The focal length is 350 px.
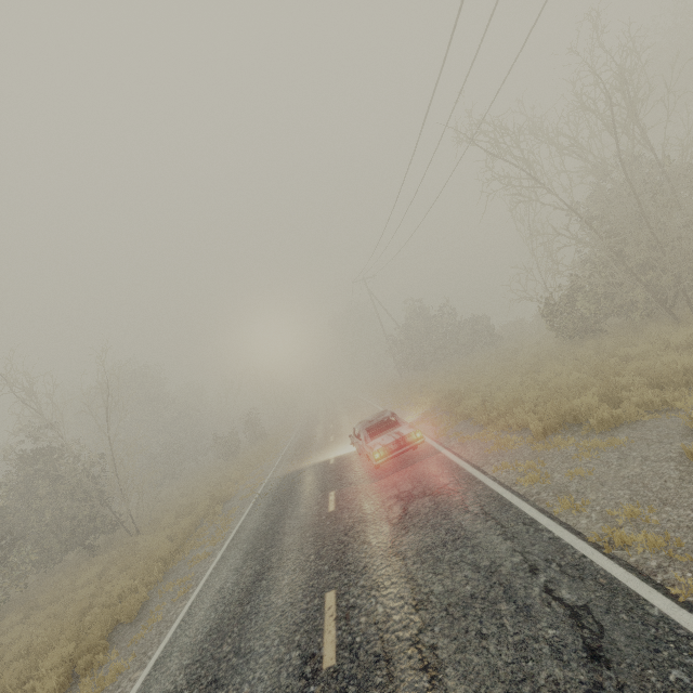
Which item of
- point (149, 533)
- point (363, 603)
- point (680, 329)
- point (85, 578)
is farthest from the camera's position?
point (149, 533)

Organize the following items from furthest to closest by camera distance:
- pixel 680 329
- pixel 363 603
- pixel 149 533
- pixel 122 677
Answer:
pixel 149 533, pixel 680 329, pixel 122 677, pixel 363 603

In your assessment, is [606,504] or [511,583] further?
[606,504]

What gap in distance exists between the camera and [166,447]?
3353 cm

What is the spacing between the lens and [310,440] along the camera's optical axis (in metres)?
23.0

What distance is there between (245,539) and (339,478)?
3421mm

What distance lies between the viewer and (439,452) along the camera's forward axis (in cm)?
1052

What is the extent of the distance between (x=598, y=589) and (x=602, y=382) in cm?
776

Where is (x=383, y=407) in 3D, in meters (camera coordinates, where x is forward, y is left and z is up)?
(24.36, -2.63, -4.30)

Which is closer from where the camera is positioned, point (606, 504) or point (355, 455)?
point (606, 504)

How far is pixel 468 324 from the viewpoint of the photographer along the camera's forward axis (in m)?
30.2

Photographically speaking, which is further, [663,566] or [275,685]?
[275,685]

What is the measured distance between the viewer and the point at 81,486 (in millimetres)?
17391

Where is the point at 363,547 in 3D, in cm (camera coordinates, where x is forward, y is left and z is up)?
(680, -33, -394)

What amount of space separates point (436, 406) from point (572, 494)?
11.6 meters

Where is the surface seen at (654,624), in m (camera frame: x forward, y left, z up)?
(3.33, -2.96, -2.67)

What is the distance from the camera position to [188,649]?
6133 millimetres

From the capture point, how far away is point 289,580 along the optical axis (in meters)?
6.77

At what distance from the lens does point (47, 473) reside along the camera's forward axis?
56.0 ft

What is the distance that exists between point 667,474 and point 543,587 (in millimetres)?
3151

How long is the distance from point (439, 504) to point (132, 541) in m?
16.5

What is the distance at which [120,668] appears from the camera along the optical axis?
6680 millimetres

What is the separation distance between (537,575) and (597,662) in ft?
4.11
